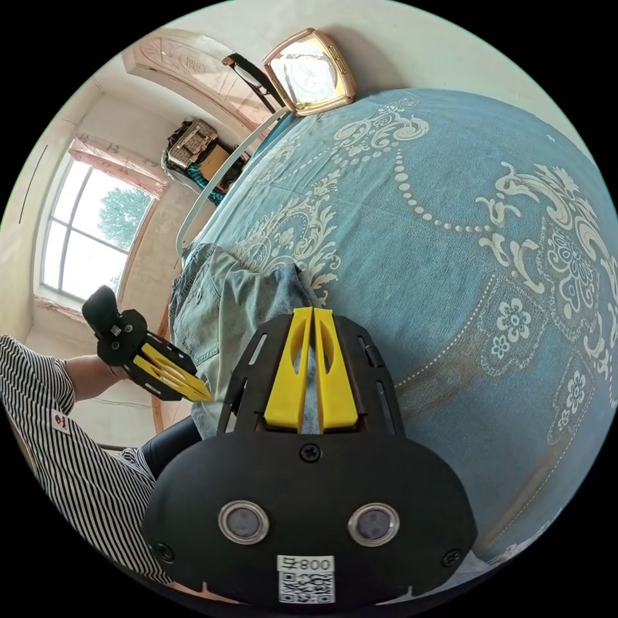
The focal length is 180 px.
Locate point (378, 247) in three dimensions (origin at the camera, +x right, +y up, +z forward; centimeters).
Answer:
(8.1, 7.9, 20.1)

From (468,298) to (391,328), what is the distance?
83 millimetres

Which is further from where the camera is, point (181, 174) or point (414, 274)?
point (181, 174)

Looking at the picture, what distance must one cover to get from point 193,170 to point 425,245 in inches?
96.49

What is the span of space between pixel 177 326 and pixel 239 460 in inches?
20.25

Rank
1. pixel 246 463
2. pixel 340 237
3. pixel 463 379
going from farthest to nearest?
pixel 340 237, pixel 463 379, pixel 246 463

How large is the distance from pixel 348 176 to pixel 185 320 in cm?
47.8

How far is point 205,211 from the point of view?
2.262 m

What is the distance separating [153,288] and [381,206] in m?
3.590

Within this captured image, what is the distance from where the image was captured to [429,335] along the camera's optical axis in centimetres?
14.6

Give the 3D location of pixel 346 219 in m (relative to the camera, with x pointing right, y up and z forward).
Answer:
(0.052, 0.137, 0.240)

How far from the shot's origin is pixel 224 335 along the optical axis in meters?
0.276

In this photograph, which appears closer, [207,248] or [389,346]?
[389,346]

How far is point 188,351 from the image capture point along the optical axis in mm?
367

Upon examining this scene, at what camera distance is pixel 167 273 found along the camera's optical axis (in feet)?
8.063

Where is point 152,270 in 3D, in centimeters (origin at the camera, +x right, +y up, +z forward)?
(-263.3, 71.9, 225.3)

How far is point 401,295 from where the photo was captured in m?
0.171

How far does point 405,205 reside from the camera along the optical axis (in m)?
0.190

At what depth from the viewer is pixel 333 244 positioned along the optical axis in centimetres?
24.0

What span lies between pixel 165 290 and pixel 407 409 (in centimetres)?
364.9

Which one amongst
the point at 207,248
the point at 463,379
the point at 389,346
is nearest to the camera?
the point at 463,379

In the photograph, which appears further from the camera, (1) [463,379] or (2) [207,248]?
(2) [207,248]

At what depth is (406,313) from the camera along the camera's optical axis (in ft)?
0.539
